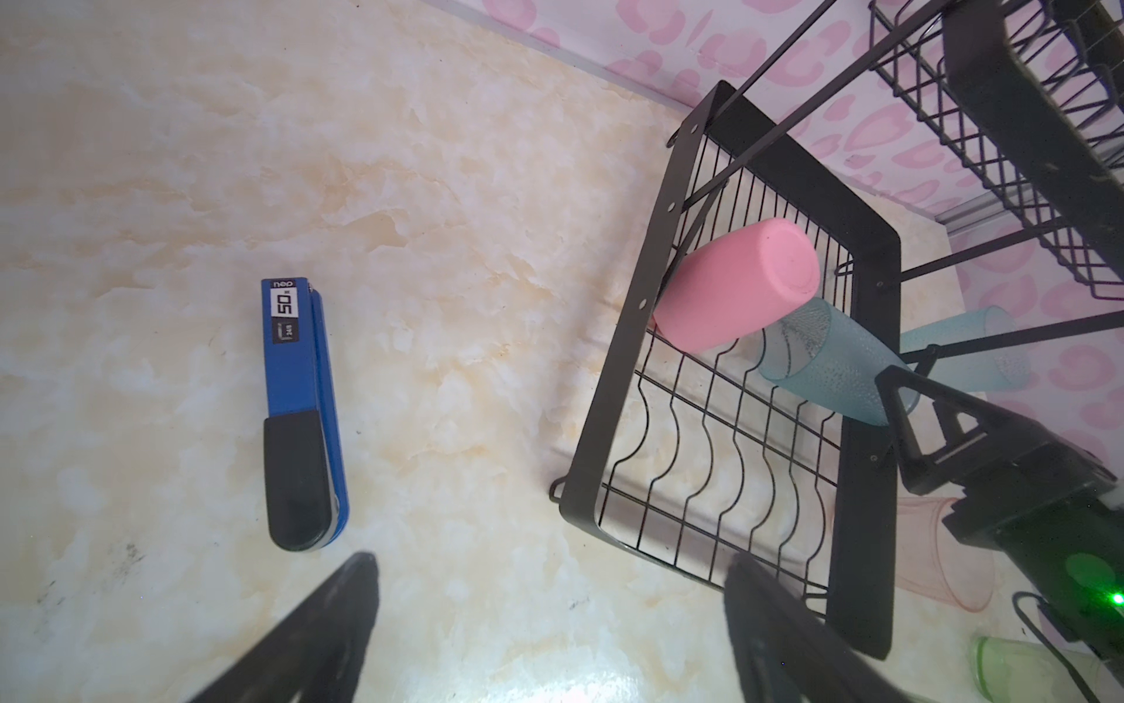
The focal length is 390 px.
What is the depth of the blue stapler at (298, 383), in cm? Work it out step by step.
Actual span: about 14.2 cm
Opposite edges: (291, 278), (310, 549)
Span in the image = sqrt((310 - 291)^2 + (549 - 278)^2) = 272 px
Distance = focal length * actual span / span in the image = 390 * 14.2 / 272 = 20.4 cm
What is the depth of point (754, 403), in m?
0.381
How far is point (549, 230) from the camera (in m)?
0.353
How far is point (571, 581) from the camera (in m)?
0.292
